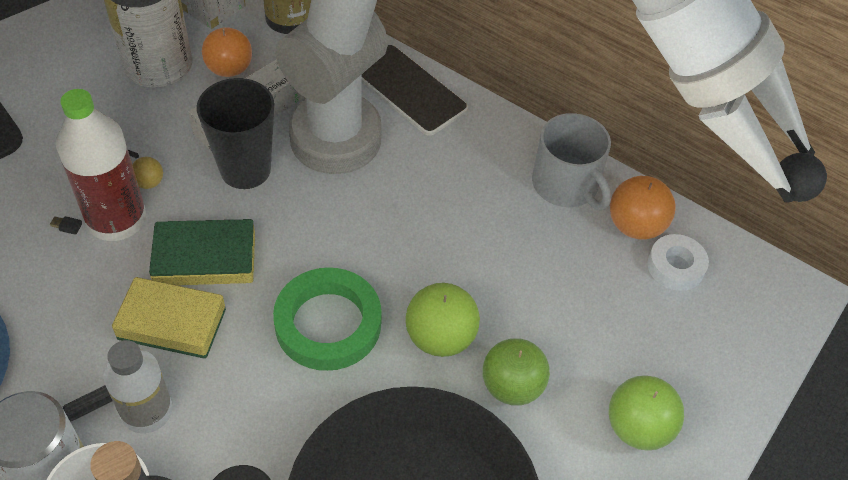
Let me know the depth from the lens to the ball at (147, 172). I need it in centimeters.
About 115.4 cm.
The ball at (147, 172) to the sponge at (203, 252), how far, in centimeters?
Estimated: 13.1 cm.
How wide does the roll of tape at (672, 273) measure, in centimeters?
Around 6.3 cm across.
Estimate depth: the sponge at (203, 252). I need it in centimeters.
It's about 110.1 cm away.
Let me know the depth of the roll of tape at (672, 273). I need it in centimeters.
112.1 cm.
